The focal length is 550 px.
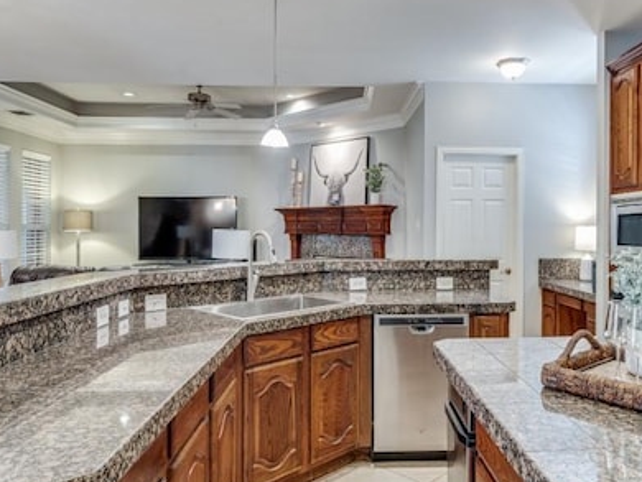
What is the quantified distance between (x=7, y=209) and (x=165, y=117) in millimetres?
2203

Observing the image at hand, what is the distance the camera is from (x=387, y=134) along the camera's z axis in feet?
20.7

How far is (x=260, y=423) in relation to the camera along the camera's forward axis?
2.69 meters

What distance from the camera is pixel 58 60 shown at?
4441 millimetres

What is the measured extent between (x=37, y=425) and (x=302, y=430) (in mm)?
1807

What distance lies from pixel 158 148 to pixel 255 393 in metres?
6.10

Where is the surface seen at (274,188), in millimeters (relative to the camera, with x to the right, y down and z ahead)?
(-634, -756, 7848)

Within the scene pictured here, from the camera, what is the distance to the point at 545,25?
332 centimetres

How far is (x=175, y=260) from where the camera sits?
7919 mm

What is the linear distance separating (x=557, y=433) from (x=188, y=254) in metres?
7.22

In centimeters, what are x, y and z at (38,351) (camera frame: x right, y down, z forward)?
(-88, 34, 187)

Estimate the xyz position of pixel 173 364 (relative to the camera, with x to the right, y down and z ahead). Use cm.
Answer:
(-44, 37, 176)

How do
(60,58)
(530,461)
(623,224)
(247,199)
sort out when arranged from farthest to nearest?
(247,199) > (60,58) > (623,224) > (530,461)

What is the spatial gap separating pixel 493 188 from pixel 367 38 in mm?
1965

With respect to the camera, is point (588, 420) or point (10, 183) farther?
point (10, 183)

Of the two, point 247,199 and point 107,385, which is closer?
point 107,385

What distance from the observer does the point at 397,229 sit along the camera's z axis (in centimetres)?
602

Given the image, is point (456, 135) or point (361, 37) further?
point (456, 135)

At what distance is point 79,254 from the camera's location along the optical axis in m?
8.19

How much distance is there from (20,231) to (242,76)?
397 centimetres

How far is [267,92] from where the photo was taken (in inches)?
267

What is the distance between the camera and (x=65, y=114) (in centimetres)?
731

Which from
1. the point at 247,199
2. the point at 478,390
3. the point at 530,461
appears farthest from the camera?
the point at 247,199
